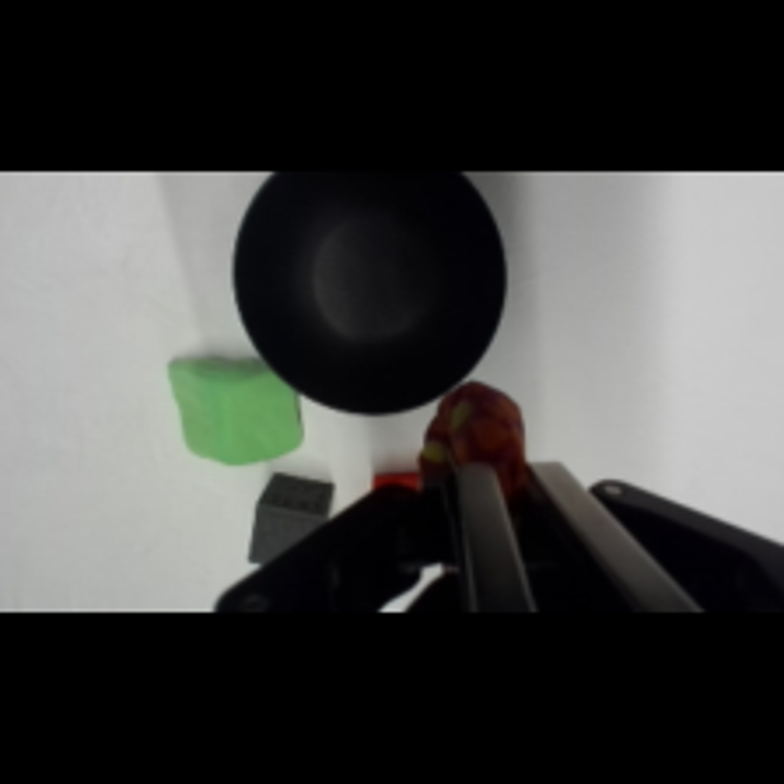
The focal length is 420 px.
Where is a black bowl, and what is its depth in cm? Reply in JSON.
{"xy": [369, 288], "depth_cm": 33.1}
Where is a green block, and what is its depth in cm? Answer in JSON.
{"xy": [232, 407], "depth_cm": 31.6}
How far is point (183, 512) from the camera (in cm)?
39.0
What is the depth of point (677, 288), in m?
0.331
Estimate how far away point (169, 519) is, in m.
0.392
